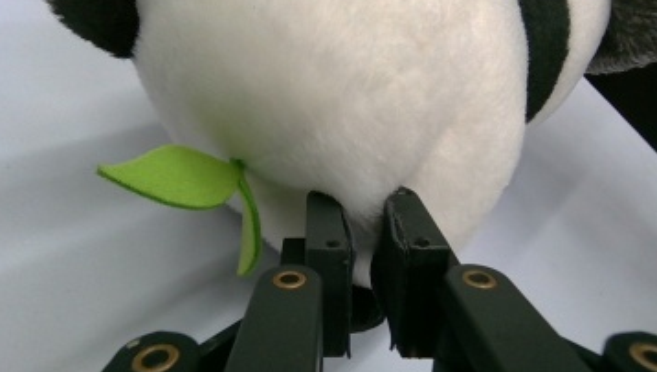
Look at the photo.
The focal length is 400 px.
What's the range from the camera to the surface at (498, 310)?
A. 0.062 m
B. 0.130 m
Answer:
A
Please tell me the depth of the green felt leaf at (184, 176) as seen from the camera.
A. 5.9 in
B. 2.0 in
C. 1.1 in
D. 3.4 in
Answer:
D
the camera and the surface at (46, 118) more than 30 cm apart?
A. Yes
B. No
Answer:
B
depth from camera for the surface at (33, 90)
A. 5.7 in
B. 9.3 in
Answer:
A
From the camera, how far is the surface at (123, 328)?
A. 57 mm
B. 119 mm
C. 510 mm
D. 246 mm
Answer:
B
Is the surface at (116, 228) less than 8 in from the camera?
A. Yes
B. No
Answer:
A
